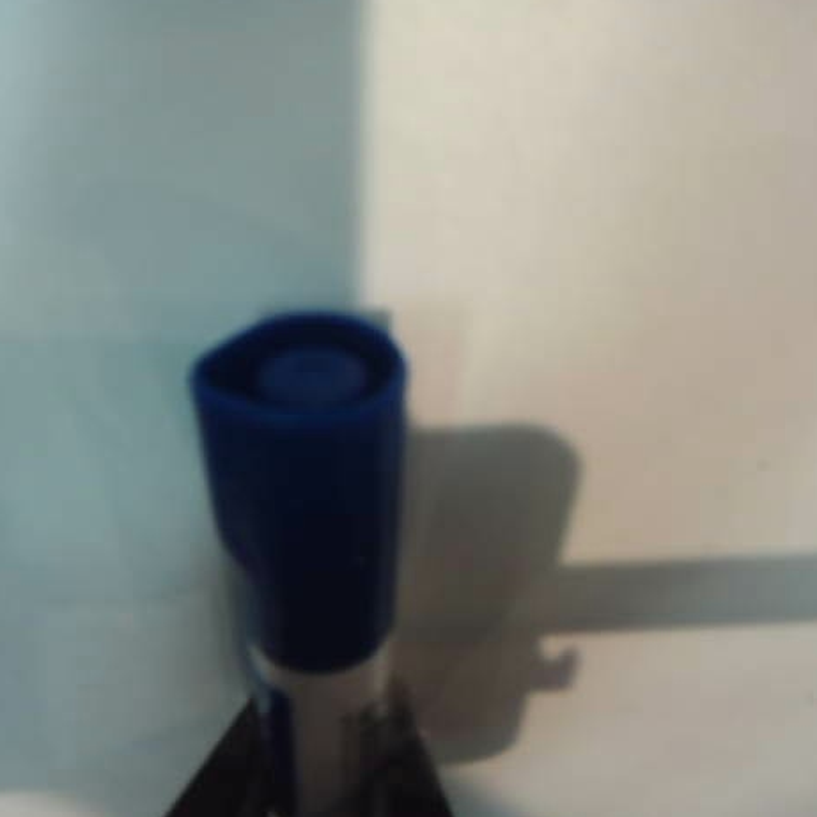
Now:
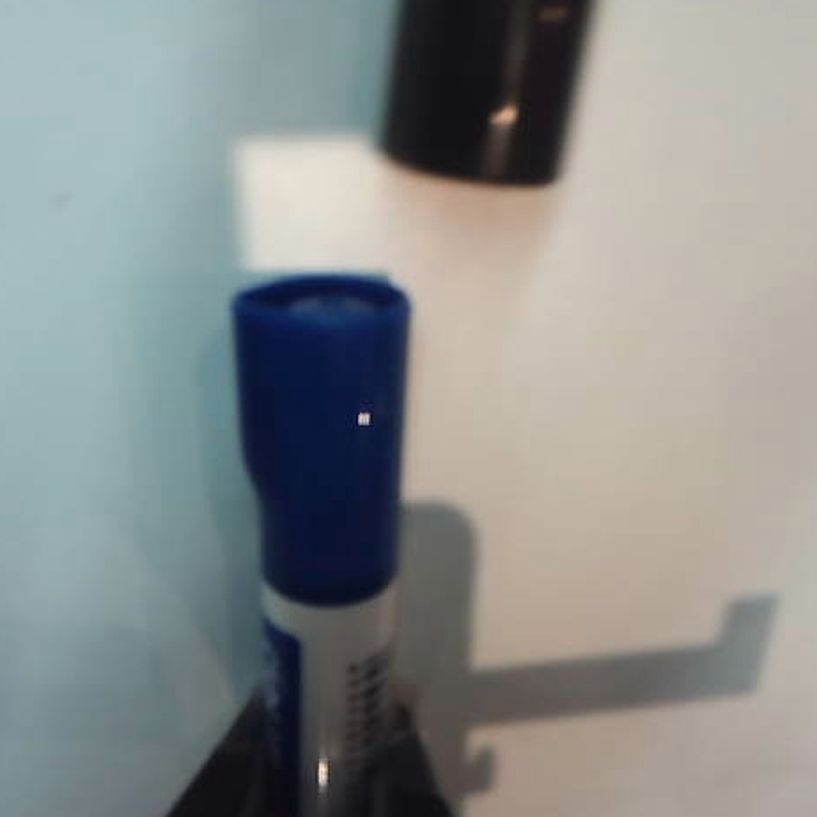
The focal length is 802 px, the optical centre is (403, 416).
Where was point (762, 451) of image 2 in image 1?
out of view
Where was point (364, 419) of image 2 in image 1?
moved
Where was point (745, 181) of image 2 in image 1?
out of view
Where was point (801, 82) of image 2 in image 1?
out of view
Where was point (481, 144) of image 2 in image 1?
moved
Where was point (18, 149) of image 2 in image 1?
out of view
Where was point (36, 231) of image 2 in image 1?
out of view
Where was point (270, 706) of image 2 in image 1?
on the gripper
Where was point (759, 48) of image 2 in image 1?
out of view
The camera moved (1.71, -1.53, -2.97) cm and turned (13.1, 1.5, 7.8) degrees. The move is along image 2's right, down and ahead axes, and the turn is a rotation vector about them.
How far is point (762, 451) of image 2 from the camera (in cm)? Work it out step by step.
Same point in image 1: out of view, so can't triangulate
Depth by eye ≈ 10.3 cm
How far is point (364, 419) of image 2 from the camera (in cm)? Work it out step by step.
Same point in image 1: it moved, so can't triangulate
Depth by eye ≈ 7.5 cm
